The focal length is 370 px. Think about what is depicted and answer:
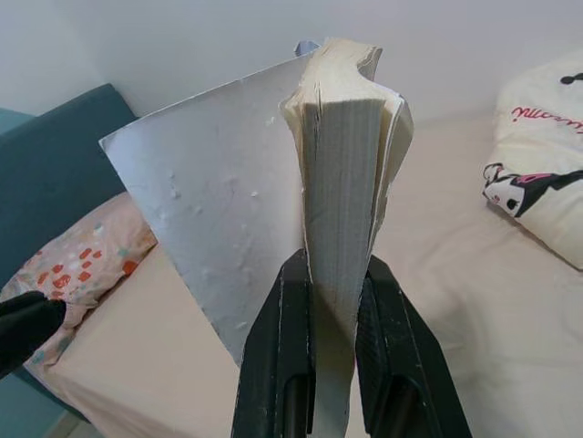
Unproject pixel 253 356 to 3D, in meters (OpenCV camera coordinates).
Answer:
(-0.007, 0.026, 0.068)

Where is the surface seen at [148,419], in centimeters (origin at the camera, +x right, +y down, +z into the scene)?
(-24.6, 35.1, 63.2)

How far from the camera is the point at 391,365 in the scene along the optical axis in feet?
0.22

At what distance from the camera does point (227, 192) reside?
11.5 cm

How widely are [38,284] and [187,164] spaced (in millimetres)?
1049

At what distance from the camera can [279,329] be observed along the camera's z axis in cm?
7.1

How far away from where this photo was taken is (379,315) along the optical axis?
7.3cm

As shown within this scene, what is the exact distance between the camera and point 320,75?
8.8 centimetres

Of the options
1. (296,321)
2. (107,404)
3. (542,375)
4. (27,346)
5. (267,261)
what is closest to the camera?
(296,321)

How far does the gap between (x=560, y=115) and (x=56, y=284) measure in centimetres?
116.0

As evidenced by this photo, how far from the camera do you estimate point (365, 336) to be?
7.6 cm

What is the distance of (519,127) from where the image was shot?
2.130 feet

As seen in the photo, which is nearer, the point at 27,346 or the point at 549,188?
the point at 27,346

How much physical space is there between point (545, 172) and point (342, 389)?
547mm

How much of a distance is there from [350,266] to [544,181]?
52.9cm

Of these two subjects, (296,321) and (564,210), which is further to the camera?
(564,210)

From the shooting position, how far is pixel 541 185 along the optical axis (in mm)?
492

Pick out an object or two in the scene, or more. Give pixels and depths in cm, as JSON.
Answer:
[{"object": "book", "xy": [342, 182], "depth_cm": 7.4}]
